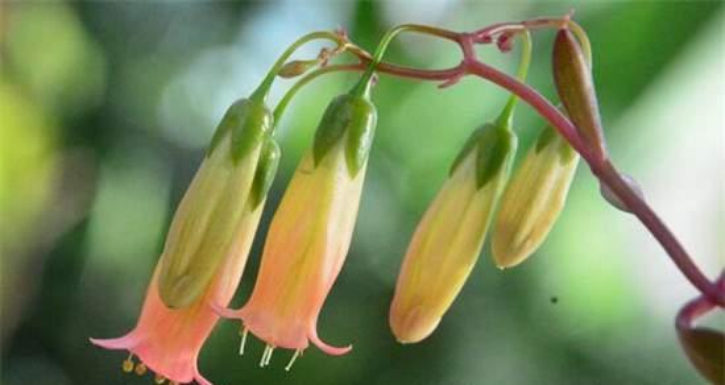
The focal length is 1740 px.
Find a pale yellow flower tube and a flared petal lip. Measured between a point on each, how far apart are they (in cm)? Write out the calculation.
Pale yellow flower tube: pixel (450, 240), depth ≈ 18.3 cm
Flared petal lip: pixel (309, 334), depth ≈ 18.3 cm
Gap in the image plane ≈ 1.8 cm
Depth gap = 18.3 - 18.3 = 0.0 cm
Straight-line distance = √(gap in the image plane² + depth gap²) = √(1.8² + 0.0²) = 1.8 cm
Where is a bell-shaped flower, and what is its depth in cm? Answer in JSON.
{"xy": [310, 234], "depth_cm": 18.2}
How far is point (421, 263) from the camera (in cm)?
18.3
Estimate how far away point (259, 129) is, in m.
0.178
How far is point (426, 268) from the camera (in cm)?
18.2
